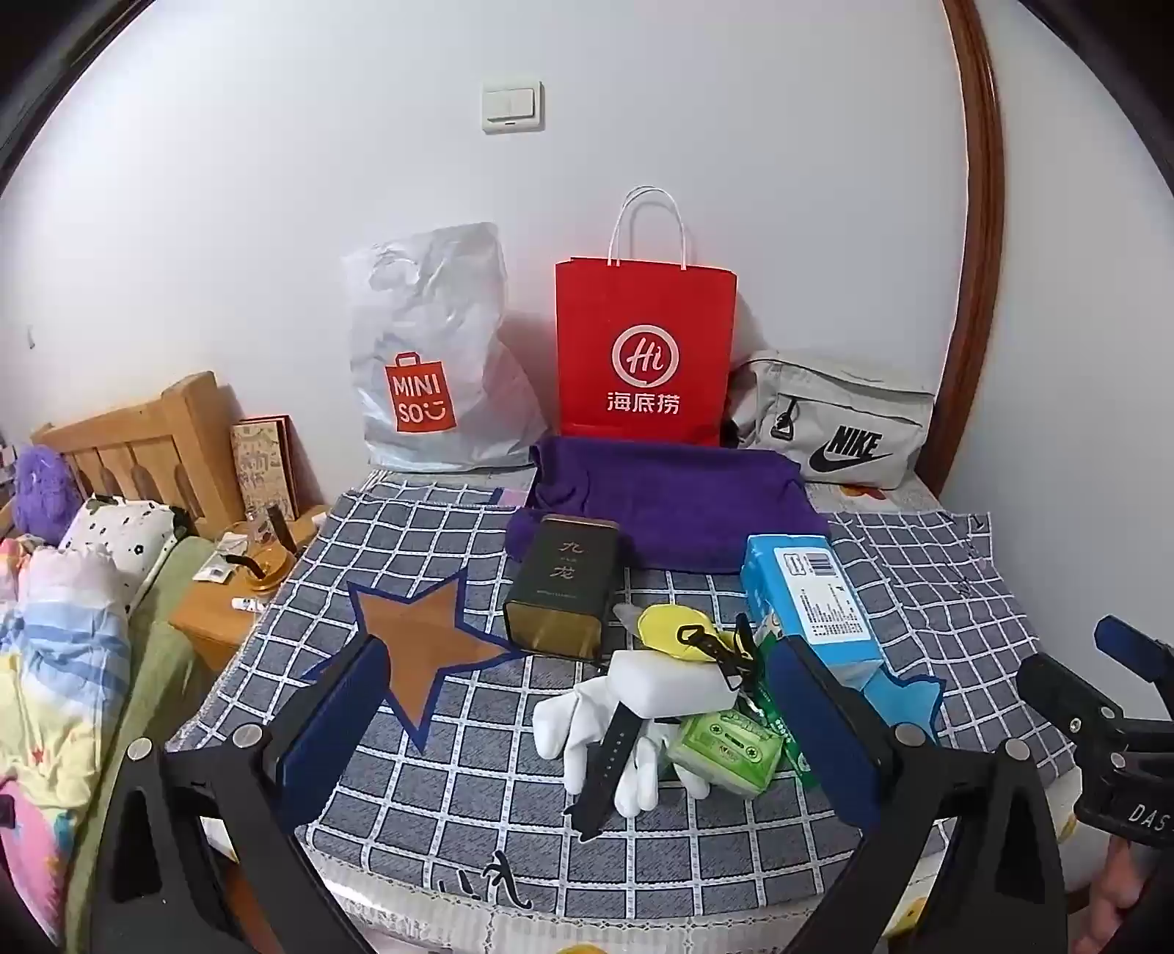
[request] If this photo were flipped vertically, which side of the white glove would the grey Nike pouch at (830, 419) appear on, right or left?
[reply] right
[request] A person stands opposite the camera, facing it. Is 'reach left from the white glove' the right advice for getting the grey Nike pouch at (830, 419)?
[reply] yes
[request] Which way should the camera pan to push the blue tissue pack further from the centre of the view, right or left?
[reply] left
